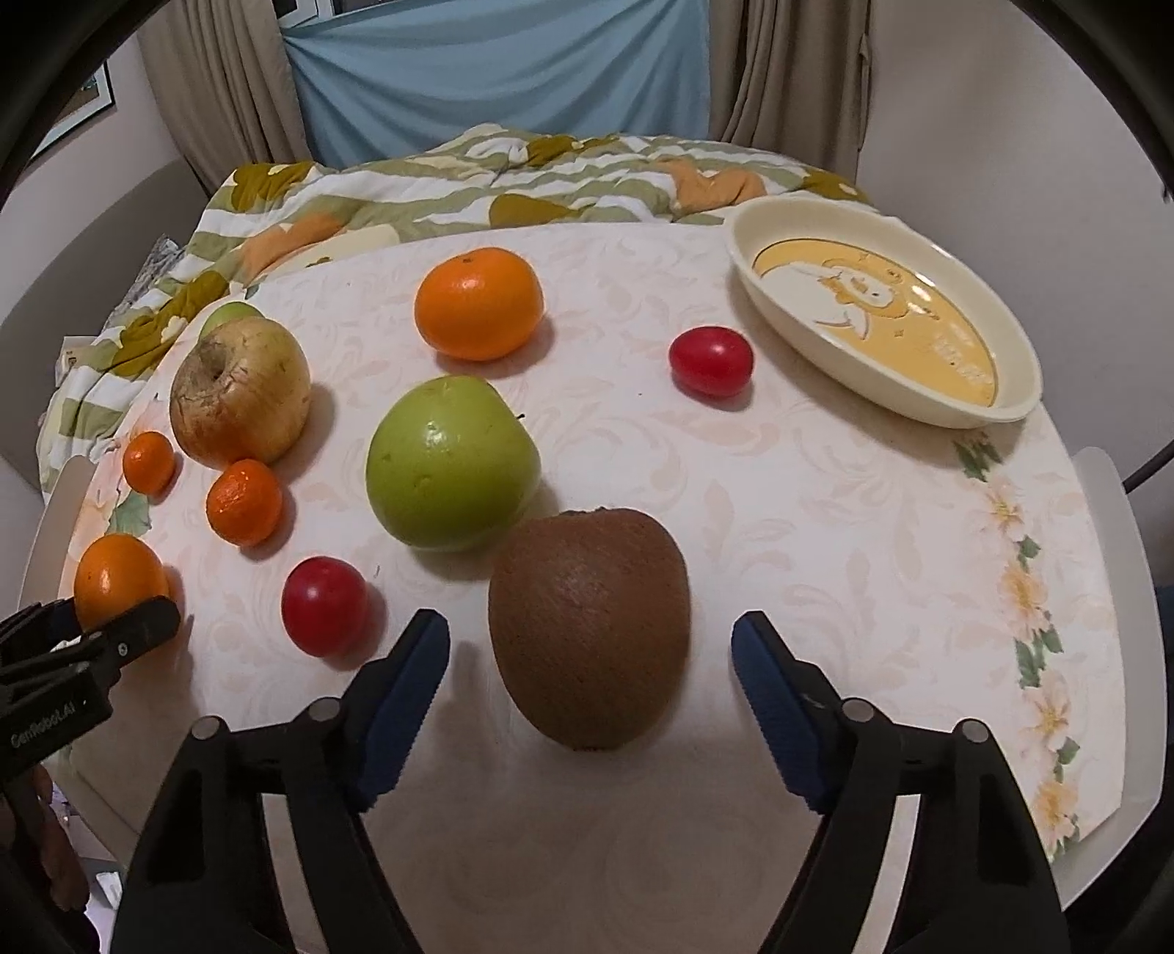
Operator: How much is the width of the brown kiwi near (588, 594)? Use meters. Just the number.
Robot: 0.048
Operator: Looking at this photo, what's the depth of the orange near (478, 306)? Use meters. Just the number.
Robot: 0.165
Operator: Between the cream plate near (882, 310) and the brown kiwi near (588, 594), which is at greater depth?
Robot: cream plate
